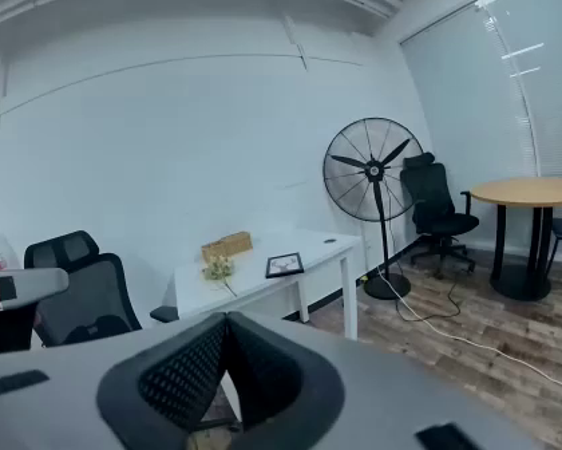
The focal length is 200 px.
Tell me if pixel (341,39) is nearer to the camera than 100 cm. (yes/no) no
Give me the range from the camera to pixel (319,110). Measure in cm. 153.3 cm
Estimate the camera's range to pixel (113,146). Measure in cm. 86.0 cm
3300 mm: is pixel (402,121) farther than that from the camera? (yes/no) no
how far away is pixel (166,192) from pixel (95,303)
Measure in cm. 71.1 cm
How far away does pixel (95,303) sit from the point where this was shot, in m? 0.642 m
